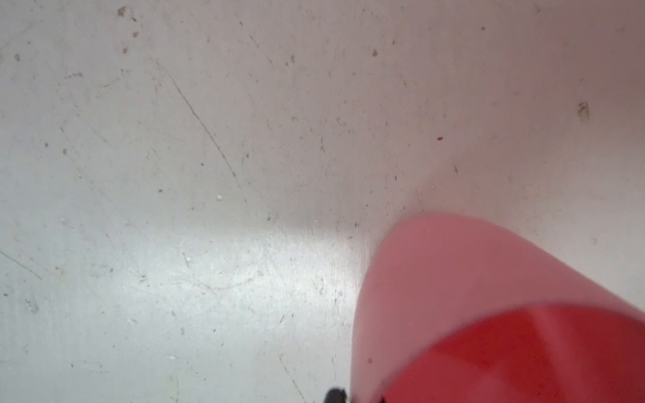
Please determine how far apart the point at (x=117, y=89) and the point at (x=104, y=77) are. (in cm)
0.6 cm

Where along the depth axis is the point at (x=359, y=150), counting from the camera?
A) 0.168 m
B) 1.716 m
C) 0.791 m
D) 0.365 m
A

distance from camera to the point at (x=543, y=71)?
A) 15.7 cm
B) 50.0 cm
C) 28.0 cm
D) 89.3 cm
A

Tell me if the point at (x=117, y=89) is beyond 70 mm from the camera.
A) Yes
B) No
A

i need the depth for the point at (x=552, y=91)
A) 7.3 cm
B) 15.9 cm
B

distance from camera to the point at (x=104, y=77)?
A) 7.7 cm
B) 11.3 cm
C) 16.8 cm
C

